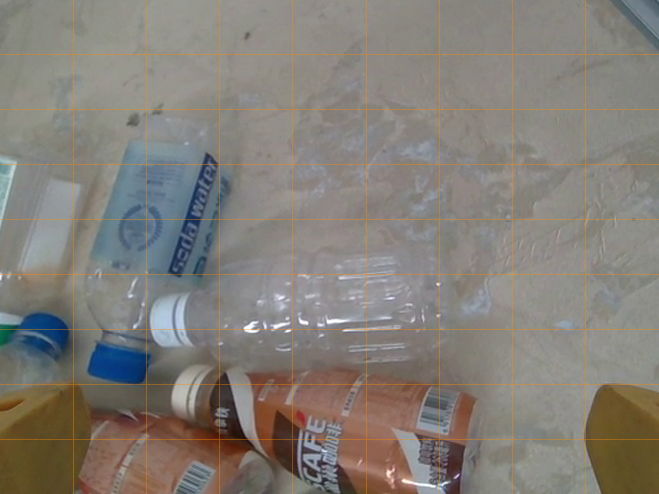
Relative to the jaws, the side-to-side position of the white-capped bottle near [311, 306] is 1.3 cm to the left.
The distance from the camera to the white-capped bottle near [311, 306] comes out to 24.2 cm.
